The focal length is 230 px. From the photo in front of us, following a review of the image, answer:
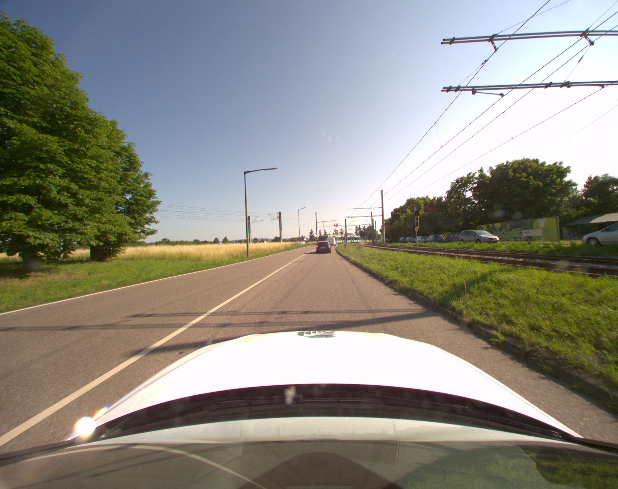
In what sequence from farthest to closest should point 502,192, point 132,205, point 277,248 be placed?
point 502,192 → point 277,248 → point 132,205

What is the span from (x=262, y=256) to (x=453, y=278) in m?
21.1

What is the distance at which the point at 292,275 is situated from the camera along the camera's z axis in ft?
34.1

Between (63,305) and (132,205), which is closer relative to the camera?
(63,305)

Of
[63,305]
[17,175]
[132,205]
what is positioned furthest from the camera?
[132,205]

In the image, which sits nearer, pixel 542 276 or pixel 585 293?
pixel 585 293

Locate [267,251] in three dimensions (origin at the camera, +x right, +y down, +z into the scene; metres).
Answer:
(-6.27, 1.16, 31.55)

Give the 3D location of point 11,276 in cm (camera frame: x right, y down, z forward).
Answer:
(-1205, 131, 923)

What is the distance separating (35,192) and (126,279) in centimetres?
642

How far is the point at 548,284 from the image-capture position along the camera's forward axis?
13.4 ft

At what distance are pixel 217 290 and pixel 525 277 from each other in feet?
25.8

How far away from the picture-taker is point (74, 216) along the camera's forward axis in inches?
406

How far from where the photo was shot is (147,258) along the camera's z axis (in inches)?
801

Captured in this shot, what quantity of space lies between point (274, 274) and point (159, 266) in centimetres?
941

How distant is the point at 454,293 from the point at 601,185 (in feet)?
188

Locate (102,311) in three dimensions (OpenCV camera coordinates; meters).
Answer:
(-4.99, 1.59, 5.48)

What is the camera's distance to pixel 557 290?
3.82 metres

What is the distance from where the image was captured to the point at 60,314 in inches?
208

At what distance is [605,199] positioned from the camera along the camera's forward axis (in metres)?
38.3

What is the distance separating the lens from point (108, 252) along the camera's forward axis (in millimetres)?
16862

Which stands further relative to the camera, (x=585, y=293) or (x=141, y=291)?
(x=141, y=291)

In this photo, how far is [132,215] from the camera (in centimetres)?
1836

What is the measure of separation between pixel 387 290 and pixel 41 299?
997 cm
